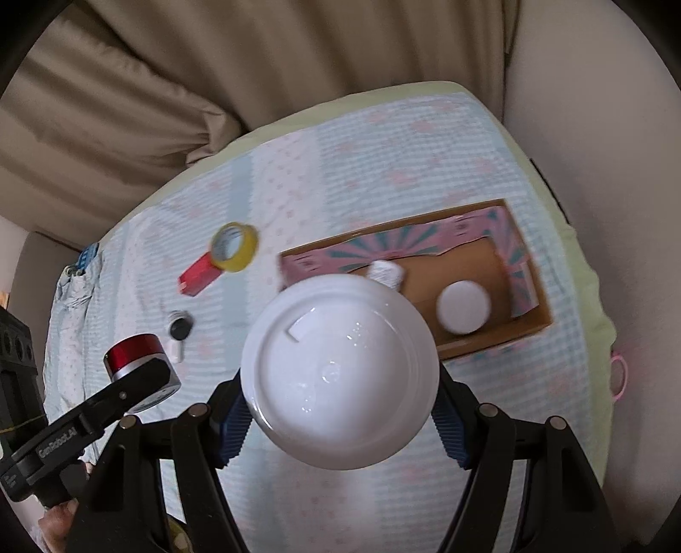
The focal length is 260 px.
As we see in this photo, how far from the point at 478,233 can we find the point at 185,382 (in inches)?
24.00

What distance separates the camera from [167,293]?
1.772 feet

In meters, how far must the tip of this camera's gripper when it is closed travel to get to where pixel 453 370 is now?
0.263

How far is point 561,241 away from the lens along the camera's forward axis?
12.90 inches

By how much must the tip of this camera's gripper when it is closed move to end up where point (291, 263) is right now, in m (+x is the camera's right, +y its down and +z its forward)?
(-0.071, -0.072, 0.227)

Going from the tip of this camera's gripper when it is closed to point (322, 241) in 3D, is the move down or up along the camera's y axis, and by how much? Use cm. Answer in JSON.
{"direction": "up", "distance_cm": 9.7}

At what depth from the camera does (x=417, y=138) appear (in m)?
0.448

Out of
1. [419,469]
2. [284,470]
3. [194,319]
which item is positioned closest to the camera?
[419,469]

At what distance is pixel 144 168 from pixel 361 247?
0.990 meters

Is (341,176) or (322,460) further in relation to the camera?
(341,176)

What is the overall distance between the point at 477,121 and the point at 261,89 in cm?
58.4

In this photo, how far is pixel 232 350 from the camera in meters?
0.443

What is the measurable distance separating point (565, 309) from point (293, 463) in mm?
491

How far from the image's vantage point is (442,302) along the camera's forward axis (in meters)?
0.317

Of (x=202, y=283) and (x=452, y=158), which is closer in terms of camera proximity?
(x=452, y=158)

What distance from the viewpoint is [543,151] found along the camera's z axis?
45.7 cm

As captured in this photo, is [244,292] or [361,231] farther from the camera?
[244,292]

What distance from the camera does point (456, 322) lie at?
0.306 m

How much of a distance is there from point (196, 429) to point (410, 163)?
498 mm

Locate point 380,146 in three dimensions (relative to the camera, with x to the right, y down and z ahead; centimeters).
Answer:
(8.0, -29.0, 47.0)

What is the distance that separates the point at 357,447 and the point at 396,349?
0.125ft

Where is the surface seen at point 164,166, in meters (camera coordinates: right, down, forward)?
(-0.689, -0.476, 0.758)

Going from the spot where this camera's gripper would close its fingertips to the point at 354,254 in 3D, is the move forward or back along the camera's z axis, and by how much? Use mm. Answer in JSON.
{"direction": "forward", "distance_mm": 233}

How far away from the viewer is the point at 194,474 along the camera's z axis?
4.6 centimetres

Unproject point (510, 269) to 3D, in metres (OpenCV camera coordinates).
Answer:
(0.233, -0.028, 0.304)

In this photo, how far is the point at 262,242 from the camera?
0.489 metres

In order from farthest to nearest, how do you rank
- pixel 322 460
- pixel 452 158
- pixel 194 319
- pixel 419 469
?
pixel 194 319 > pixel 452 158 > pixel 419 469 > pixel 322 460
